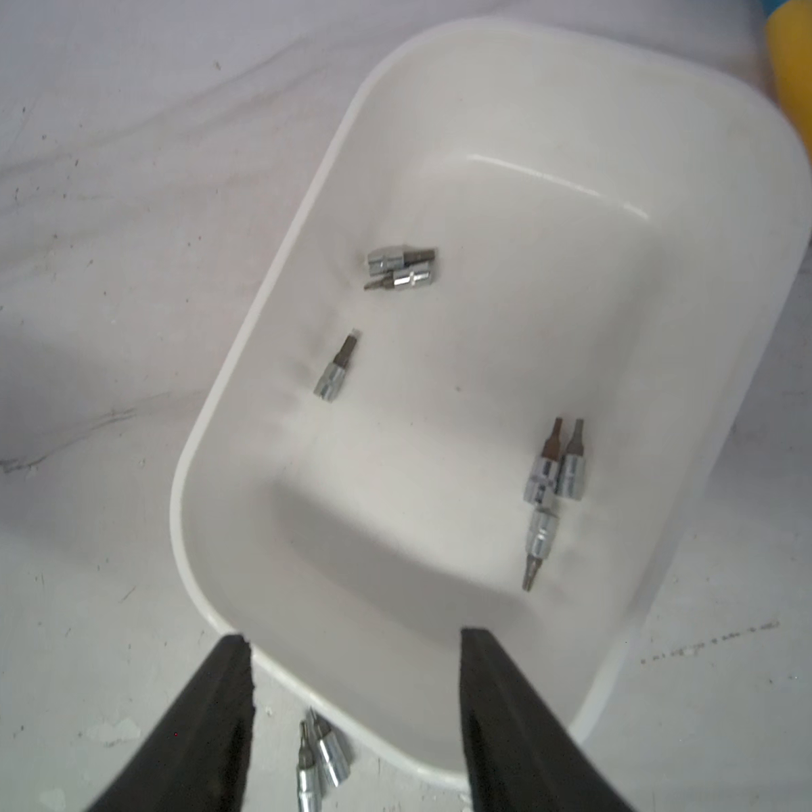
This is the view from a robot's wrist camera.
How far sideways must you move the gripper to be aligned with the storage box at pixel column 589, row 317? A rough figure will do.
0.11 m right.
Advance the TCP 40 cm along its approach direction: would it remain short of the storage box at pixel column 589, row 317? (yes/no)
No
